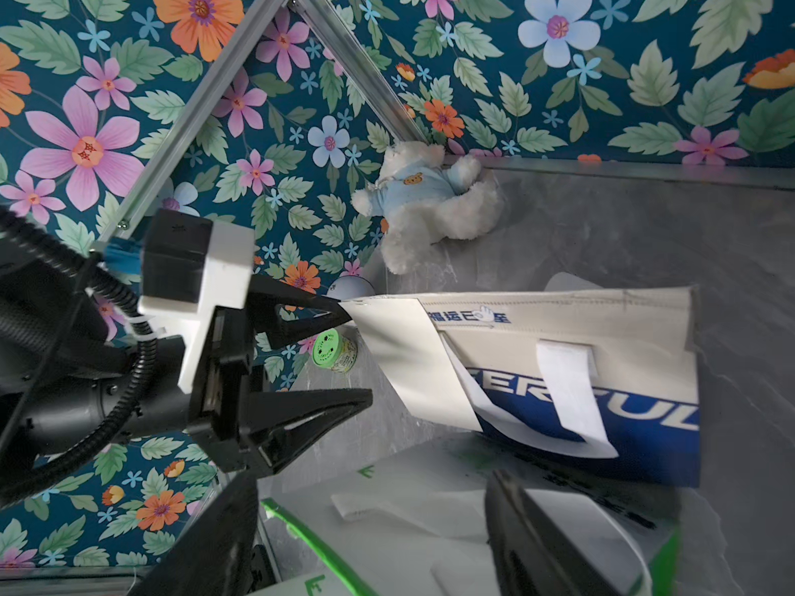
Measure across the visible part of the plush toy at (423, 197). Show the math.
Physical span ≈ 17.0 cm
Edges: (386, 218), (480, 166)
Apparent span = √((480 - 386)² + (218 - 166)²) = 107 px
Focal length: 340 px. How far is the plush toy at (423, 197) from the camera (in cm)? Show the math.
Distance from the camera = focal length · physical span / apparent span = 340 · 17.0 / 107 = 54.0 cm
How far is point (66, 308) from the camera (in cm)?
18.0
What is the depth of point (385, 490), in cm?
24.7
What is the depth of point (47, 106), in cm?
44.5
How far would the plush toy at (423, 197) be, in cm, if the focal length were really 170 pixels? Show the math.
Distance from the camera = focal length · physical span / apparent span = 170 · 17.0 / 107 = 27.0 cm
